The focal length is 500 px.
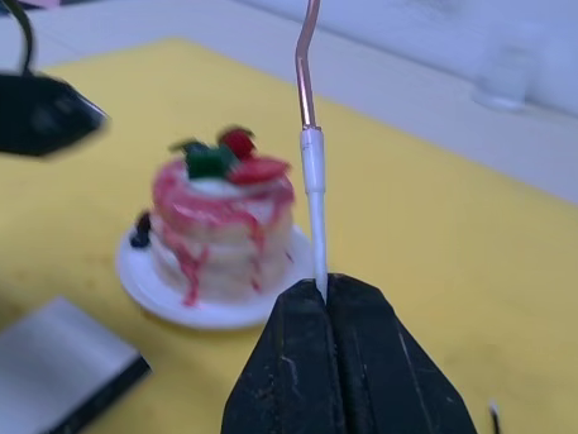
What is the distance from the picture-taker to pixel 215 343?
0.269 metres

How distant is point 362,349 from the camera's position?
7.0 cm

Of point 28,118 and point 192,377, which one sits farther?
point 192,377

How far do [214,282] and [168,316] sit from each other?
3.1cm

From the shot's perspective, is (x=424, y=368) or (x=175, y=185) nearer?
(x=424, y=368)

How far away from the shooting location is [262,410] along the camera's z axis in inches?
2.46

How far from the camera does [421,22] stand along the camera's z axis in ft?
2.531

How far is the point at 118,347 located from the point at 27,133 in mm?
133

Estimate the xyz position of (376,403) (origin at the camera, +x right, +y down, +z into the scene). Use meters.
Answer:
(0.011, 0.024, 0.062)

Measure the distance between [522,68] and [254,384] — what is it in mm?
676

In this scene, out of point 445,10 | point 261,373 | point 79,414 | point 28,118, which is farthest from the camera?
point 445,10

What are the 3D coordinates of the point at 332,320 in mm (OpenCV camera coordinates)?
(7, 17, 79)

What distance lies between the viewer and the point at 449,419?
0.203ft

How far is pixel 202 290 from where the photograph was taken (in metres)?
0.269

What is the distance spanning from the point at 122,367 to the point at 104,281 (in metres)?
0.070

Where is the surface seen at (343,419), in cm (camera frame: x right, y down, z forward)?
(0.7, 2.6, 6.1)

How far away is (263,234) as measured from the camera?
10.21 inches

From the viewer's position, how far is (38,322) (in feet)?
0.844

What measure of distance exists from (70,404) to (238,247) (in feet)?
0.359

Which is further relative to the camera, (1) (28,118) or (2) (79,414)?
(2) (79,414)

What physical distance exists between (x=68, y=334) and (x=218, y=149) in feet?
0.411

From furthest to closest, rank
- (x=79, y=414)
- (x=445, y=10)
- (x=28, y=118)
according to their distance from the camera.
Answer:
(x=445, y=10) → (x=79, y=414) → (x=28, y=118)

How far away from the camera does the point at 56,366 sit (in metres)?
0.237
